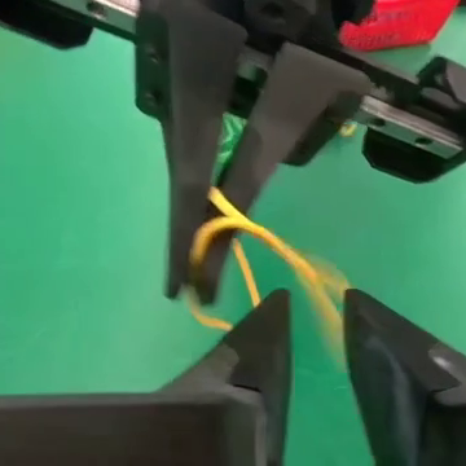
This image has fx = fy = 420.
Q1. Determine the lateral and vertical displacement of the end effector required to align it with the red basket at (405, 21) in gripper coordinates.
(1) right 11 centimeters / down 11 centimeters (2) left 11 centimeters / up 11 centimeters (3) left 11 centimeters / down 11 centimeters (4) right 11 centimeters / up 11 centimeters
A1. 4

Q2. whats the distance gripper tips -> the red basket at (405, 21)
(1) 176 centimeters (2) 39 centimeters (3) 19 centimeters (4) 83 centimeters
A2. 2

